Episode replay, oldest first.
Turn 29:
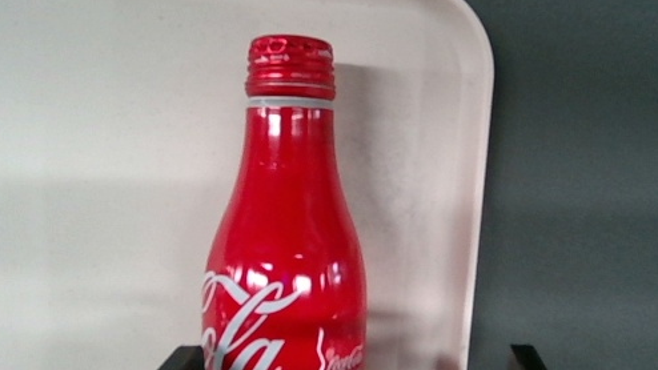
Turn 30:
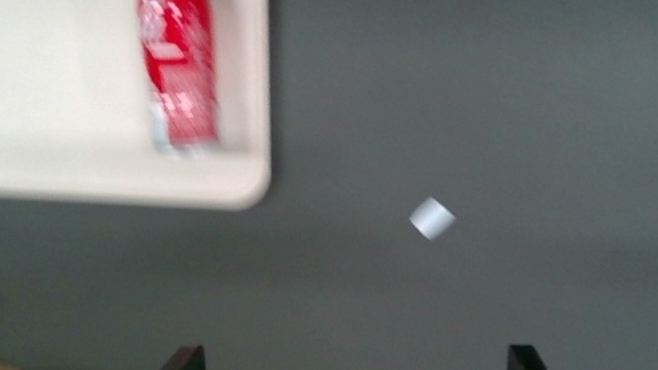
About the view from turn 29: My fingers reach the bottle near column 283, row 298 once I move 0.017m to the left, 0.023m up and 0.013m back.
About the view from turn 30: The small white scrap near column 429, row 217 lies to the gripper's right.
